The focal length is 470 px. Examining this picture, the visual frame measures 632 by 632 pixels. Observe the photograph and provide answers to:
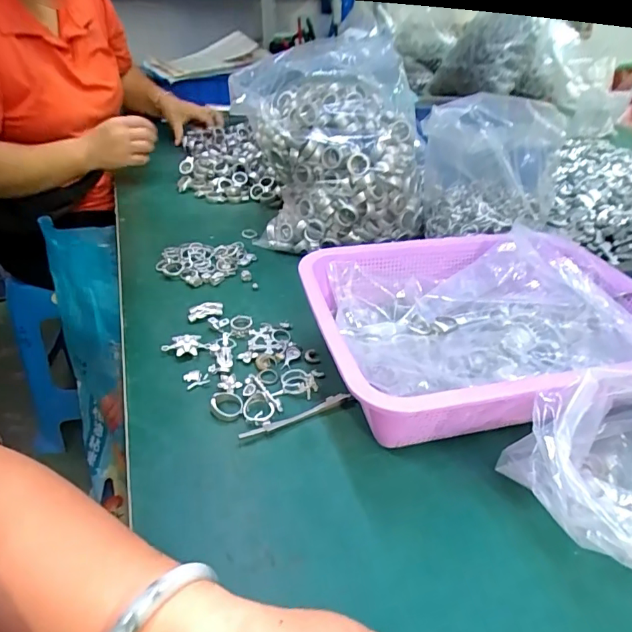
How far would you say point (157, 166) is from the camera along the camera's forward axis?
815 millimetres

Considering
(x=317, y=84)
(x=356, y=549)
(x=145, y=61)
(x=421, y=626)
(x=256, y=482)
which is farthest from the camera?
(x=145, y=61)

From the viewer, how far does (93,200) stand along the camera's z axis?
37.40 inches

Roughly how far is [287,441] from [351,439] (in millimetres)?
52

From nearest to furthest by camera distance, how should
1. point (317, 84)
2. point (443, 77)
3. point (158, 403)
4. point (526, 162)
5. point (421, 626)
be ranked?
1. point (421, 626)
2. point (158, 403)
3. point (526, 162)
4. point (317, 84)
5. point (443, 77)

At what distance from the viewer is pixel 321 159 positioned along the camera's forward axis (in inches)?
22.25

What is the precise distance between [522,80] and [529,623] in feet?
4.520

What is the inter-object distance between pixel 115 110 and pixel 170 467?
2.757ft

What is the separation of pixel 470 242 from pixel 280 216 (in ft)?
0.866

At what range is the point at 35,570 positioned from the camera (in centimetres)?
21.5

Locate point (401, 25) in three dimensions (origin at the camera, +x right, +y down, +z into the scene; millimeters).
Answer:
(279, -945, 1521)

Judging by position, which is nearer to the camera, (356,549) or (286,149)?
(356,549)

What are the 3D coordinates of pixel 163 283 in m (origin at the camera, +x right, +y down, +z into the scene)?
(-0.183, -0.039, 0.560)

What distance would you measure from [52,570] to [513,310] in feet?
1.302

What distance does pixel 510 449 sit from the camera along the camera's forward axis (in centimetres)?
34.1

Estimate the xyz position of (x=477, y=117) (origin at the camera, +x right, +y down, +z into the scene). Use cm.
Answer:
(18.2, -22.4, 52.7)

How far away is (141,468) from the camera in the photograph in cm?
35.2

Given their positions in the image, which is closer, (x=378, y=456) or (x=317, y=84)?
(x=378, y=456)

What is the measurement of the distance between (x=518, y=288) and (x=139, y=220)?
50.0cm

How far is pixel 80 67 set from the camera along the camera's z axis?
79.8cm

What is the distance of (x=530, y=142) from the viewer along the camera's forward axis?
0.571 metres

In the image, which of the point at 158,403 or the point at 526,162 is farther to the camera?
the point at 526,162

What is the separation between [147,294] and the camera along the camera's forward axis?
0.539 meters
